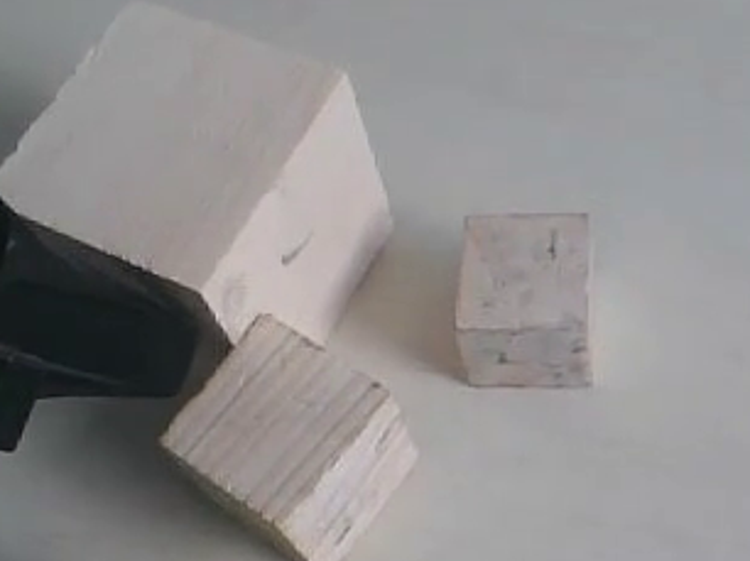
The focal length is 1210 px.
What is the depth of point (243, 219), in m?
0.33
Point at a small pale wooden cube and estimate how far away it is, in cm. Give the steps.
Position in the image: (523, 304)
Edge pixels: (524, 216), (524, 385)
Span in the image = 385 − 216 = 169 px
True span ≈ 5.2 cm
Distance = focal length × true span ÷ span in the image = 1210 × 5.2 ÷ 169 = 37.2 cm
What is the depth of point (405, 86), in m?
0.44
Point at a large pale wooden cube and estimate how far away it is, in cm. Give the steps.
Position in the image: (202, 153)
Edge pixels: (73, 73), (372, 262)
Span in the image = √((372 − 73)² + (262 − 73)²) = 354 px
True span ≈ 11.0 cm
Distance = focal length × true span ÷ span in the image = 1210 × 11.0 ÷ 354 = 37.6 cm
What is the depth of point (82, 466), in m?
0.40
